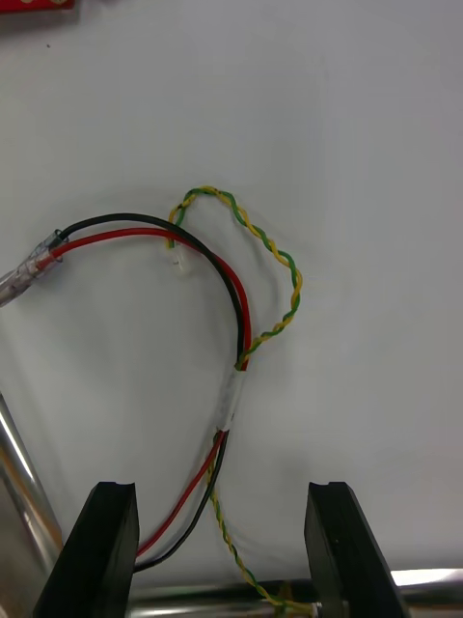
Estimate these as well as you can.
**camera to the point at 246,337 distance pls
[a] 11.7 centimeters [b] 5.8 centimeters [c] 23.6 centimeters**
[a]

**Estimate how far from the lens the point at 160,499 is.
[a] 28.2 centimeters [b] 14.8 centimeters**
[b]

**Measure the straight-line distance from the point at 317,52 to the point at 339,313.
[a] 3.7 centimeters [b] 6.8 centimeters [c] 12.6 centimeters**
[b]

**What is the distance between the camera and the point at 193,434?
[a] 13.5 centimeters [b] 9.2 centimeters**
[a]

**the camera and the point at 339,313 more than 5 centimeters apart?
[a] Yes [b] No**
[a]

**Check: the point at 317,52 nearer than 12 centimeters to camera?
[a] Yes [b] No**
[a]

